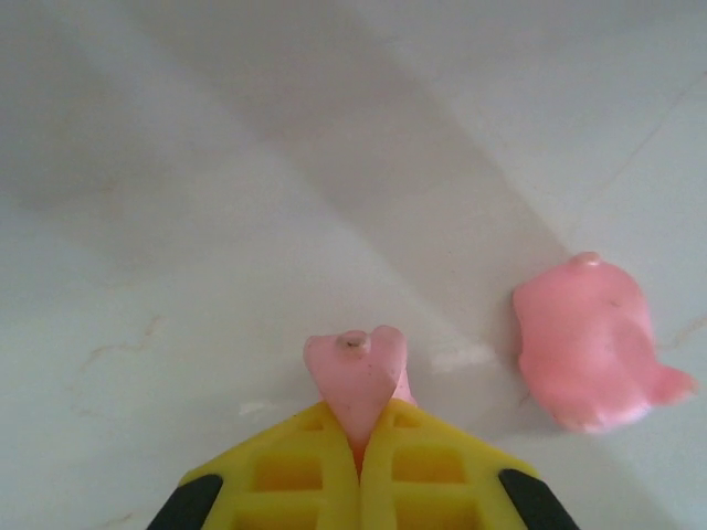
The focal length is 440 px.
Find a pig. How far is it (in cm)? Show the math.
Location: (592, 370)
Edge pixels: (550, 270), (632, 422)
Apparent size = √((632 - 550)² + (422 - 270)²) = 173 px
Actual size ≈ 4.0 cm
Depth = focal length · actual size / apparent size = 440 · 4.0 / 173 = 10.2 cm
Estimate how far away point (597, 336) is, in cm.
9.8
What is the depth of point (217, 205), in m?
0.113
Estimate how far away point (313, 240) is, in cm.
11.5
